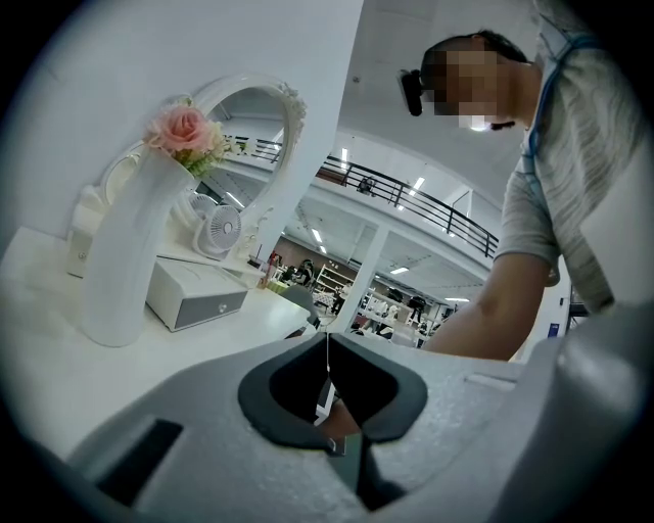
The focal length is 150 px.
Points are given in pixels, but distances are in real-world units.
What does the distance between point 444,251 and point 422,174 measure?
2.650 m

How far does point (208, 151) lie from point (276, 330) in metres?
0.454

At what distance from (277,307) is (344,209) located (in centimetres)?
273.5

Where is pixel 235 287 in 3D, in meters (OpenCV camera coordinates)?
(-0.250, 0.083, 0.383)

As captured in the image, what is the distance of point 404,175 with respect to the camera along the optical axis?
4121mm

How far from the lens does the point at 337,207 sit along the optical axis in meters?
3.087

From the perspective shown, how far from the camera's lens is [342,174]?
10.975 feet

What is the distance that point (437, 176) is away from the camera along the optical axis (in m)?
3.636

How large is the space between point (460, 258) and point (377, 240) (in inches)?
74.94

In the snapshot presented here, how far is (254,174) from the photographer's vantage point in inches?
134.74

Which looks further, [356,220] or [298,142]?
[356,220]

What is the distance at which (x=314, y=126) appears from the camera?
0.714 metres

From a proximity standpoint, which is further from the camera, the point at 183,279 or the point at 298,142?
the point at 298,142

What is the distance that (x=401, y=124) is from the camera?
296.1cm

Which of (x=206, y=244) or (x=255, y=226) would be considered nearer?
(x=206, y=244)

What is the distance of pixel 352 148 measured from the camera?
4286 mm

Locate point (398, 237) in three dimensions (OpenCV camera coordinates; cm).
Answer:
(147.3, -41.3, 302.0)
